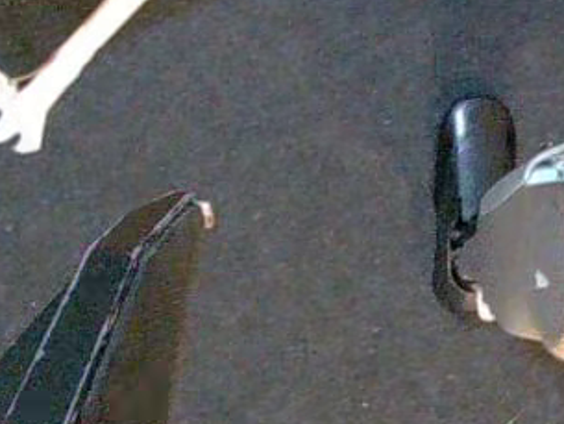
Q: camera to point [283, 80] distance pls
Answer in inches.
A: approximately 25.6 in
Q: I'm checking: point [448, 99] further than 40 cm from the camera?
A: yes
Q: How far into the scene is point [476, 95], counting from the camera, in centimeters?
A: approximately 64.4 cm
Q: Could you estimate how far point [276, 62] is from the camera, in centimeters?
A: approximately 64.7 cm
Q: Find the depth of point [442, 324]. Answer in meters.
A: approximately 0.689 m
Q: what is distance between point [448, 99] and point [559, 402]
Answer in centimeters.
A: approximately 30.5 cm
